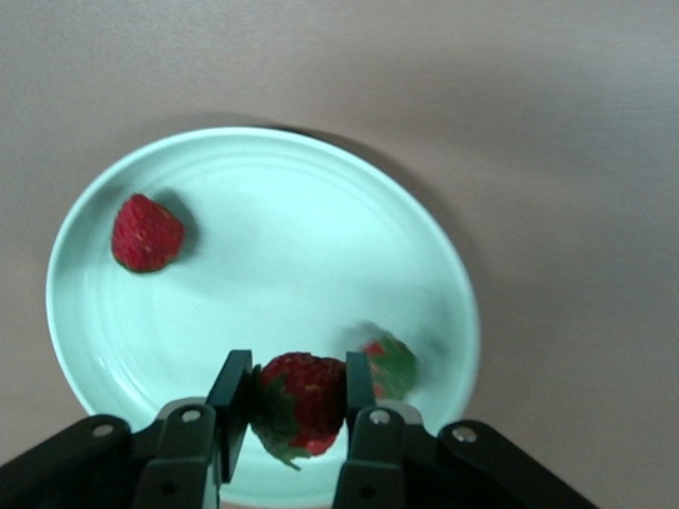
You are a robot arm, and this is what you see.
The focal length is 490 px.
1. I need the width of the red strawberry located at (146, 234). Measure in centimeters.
Looks like 3.0 centimeters.
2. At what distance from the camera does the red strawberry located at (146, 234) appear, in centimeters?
Roughly 20.4 centimeters.
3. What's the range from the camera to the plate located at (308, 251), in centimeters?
About 22.0 centimeters from the camera.
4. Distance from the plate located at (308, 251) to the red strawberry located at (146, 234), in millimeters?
Estimated: 70 millimeters.
